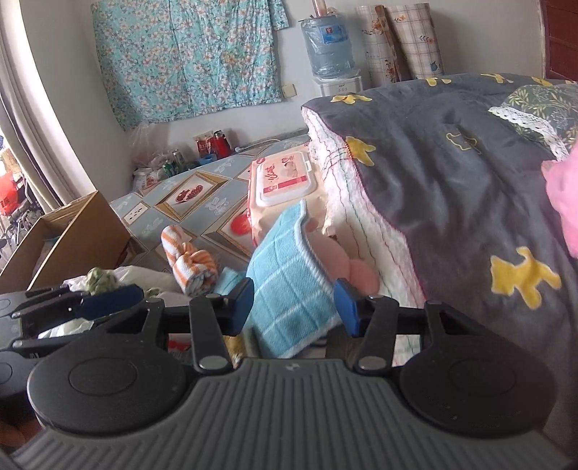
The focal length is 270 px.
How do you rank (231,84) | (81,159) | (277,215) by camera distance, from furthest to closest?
(231,84), (81,159), (277,215)

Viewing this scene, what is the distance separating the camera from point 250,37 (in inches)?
57.80

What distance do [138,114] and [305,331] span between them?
6.937 feet

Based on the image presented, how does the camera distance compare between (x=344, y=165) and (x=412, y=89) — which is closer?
(x=344, y=165)

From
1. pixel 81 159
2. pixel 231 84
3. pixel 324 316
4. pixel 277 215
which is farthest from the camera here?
pixel 231 84

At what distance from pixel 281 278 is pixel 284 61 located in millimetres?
1777

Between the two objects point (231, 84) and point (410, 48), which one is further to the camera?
point (231, 84)

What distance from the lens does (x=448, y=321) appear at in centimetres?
7.2

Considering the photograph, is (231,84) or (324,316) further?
(231,84)

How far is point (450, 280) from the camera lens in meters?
0.193

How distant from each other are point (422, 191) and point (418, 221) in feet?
0.189

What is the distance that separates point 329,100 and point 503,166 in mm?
371

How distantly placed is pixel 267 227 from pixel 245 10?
169.7cm

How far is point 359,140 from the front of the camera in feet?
1.168

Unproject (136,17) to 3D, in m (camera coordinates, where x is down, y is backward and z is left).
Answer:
(-1.422, -1.259, 1.100)

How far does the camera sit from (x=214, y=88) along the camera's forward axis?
65.94 inches

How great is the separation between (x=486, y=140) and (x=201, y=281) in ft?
1.596

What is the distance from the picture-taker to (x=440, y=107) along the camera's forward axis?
447 millimetres

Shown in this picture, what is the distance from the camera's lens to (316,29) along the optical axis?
1288mm

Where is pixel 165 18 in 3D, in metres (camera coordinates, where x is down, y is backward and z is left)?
(-1.376, -1.310, 0.870)

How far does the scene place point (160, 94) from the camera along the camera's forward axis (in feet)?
5.392

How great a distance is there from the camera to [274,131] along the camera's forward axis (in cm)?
190.5

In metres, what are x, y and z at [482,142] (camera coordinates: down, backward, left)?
(-0.131, -0.364, -0.320)
